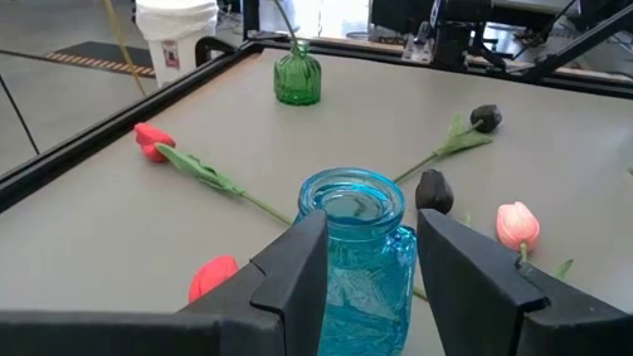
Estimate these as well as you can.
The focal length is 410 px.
<question>Range to the blue vase at (355, 263)? A rough figure will do.</question>
<answer>16 centimeters.</answer>
<question>Range to the spot at pixel (331, 55)? A rough figure will do.</question>
<answer>77 centimeters.</answer>
<question>Range to the spot at pixel (0, 19)? A rough figure will do.</question>
<answer>413 centimeters.</answer>
<question>Range to the spot at pixel (61, 47)? A rough figure will do.</question>
<answer>350 centimeters.</answer>
<question>Range to the spot at pixel (132, 310)? A rough figure will do.</question>
<answer>28 centimeters.</answer>
<question>Range to the spot at pixel (463, 208)? A rough figure will do.</question>
<answer>39 centimeters.</answer>
<question>How far into the scene is the spot at pixel (437, 13), counting from the camera? A rough figure will do.</question>
<answer>67 centimeters.</answer>
